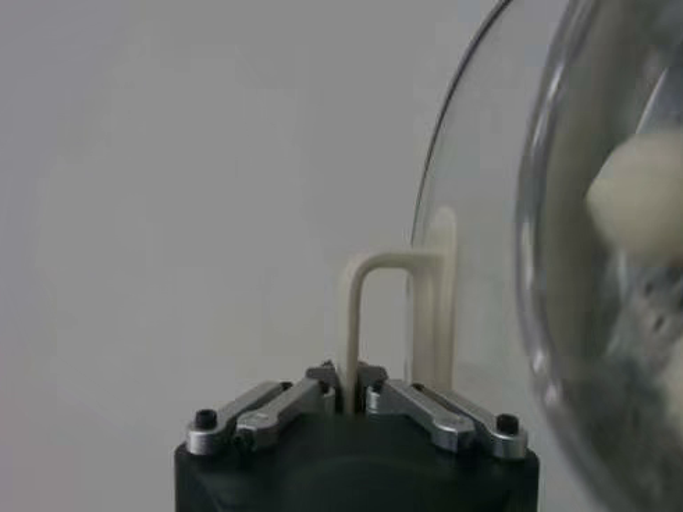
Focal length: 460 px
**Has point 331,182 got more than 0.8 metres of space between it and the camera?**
no

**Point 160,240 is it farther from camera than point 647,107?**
yes

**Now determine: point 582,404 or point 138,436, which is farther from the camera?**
point 138,436

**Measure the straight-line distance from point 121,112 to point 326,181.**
0.259 metres

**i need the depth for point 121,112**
0.541 metres

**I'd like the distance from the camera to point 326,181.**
0.547 metres

